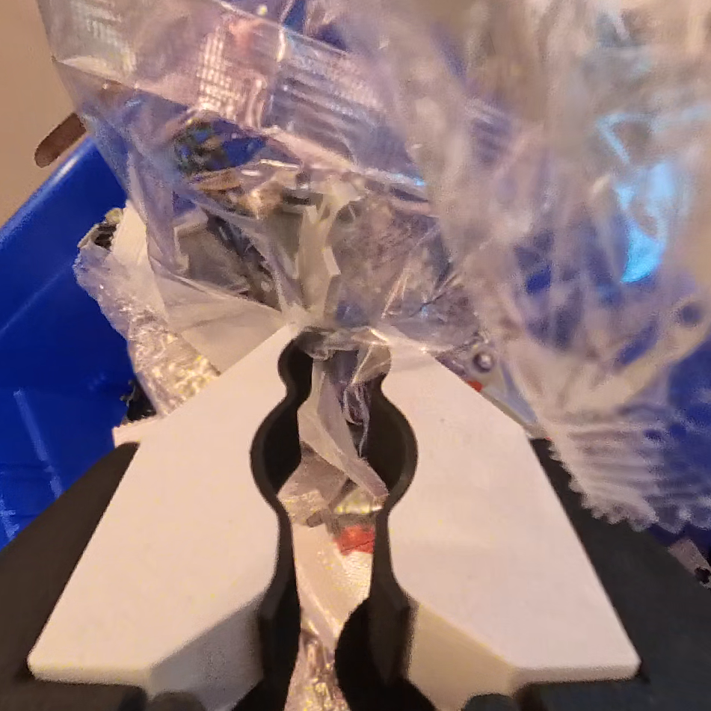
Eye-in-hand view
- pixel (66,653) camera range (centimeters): 6.2
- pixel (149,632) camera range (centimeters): 6.4
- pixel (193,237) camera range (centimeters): 13.4
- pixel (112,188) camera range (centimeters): 21.2
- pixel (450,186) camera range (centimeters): 10.9
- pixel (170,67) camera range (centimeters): 10.0
